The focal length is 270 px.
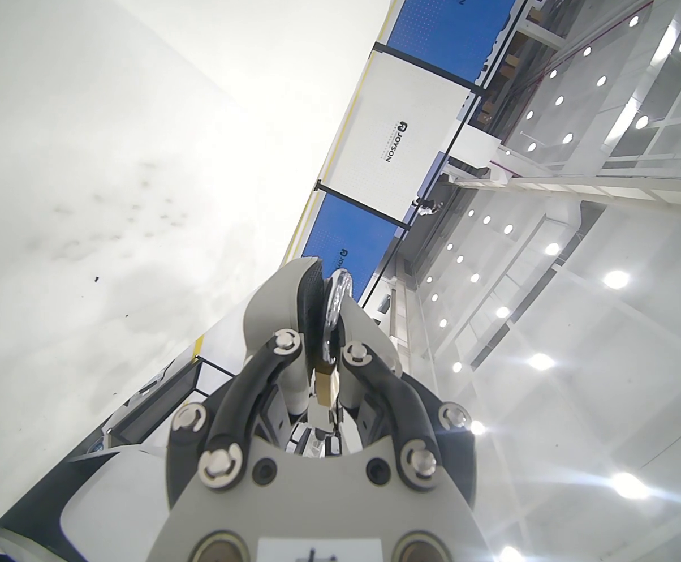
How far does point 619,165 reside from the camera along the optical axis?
18.082 ft

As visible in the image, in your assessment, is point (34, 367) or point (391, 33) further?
point (391, 33)

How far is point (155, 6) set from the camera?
0.415ft

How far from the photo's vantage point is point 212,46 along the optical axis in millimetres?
175

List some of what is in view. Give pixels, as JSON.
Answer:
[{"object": "silver shackle", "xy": [338, 302]}]

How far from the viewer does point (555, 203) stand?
7557 mm

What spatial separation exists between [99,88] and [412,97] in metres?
3.258

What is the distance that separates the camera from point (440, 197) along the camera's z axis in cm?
1049.5

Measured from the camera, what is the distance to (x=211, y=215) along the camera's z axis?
0.280 m

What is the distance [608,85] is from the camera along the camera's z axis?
5.880 metres

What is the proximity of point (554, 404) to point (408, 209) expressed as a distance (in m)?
5.962

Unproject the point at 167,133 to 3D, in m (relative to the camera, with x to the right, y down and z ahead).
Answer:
(-0.120, -0.102, 0.178)

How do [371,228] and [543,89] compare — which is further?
[543,89]

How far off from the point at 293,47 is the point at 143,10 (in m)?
0.186

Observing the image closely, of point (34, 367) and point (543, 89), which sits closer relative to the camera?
point (34, 367)

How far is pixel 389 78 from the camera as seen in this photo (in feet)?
8.943

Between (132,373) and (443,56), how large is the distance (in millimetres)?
3395

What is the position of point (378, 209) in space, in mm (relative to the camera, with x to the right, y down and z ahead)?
(441, -836, 3211)
